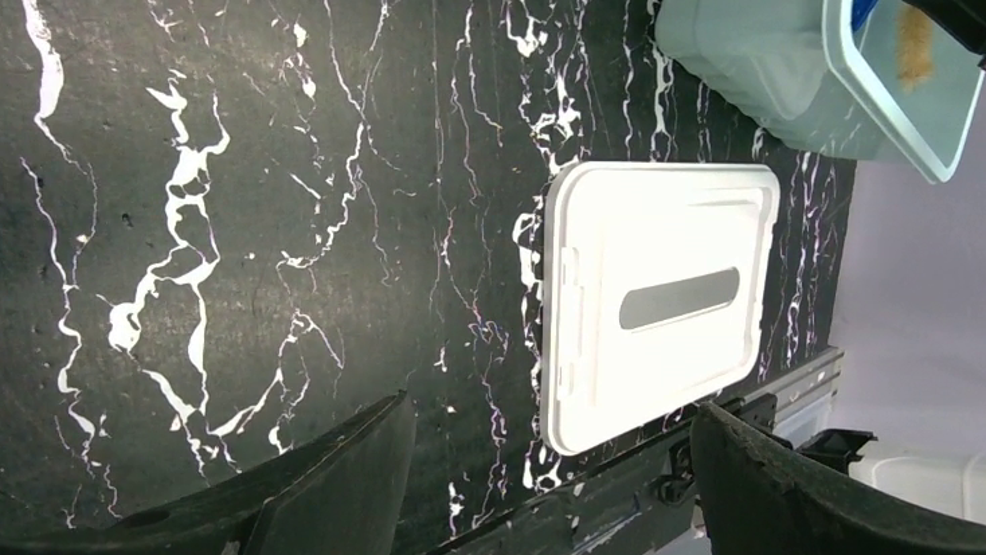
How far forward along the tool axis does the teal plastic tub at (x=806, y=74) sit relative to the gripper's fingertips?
26.7 centimetres
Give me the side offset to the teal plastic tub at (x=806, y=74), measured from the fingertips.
right by 15.7 centimetres
